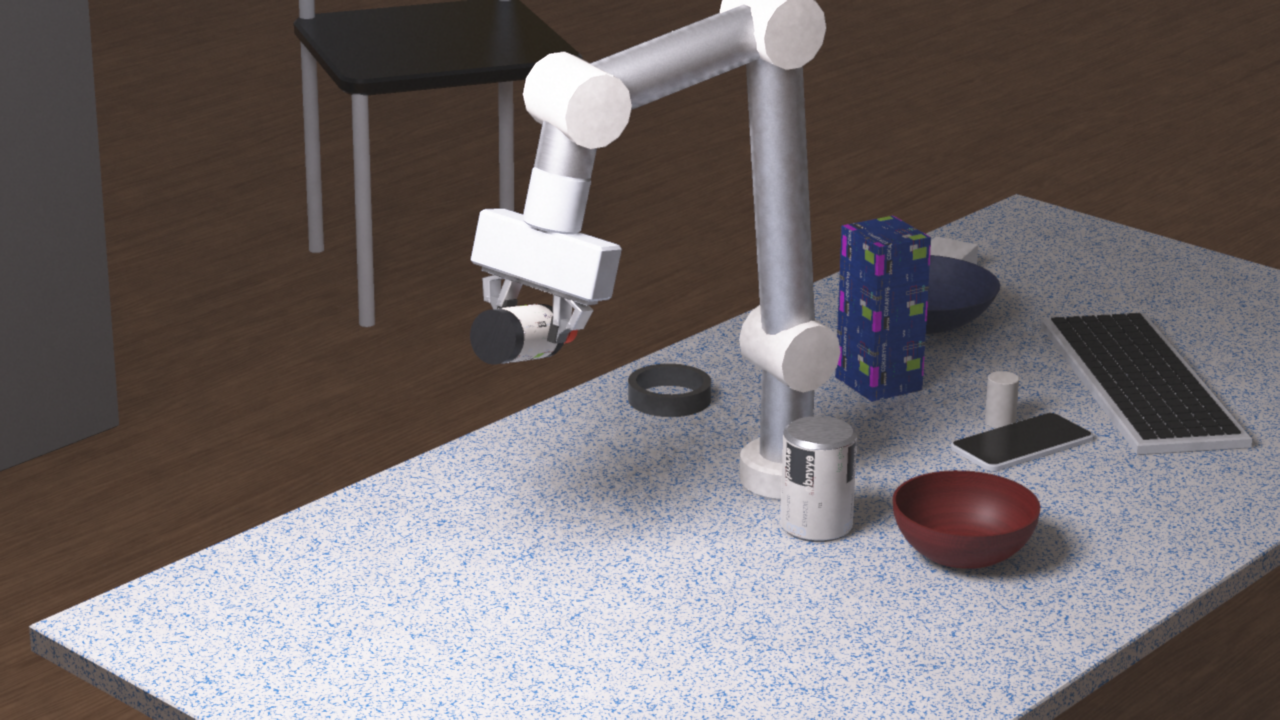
Please work out how wide the box at pixel <882, 307> is. Use centimeters.
Answer: 10 cm.
Figure out whether the phone or the bottle is nearer the camera.
Answer: The bottle.
How long is the box at pixel <882, 307> in centimeters?
Answer: 21 cm.
What's the camera's distance to the cylinder at pixel <1001, 399> in centimeters?
Answer: 298 cm.
how far apart the box at pixel <882, 307> and the cylinder at pixel <1001, 399>
Use centimeters.
Answer: 17 cm.
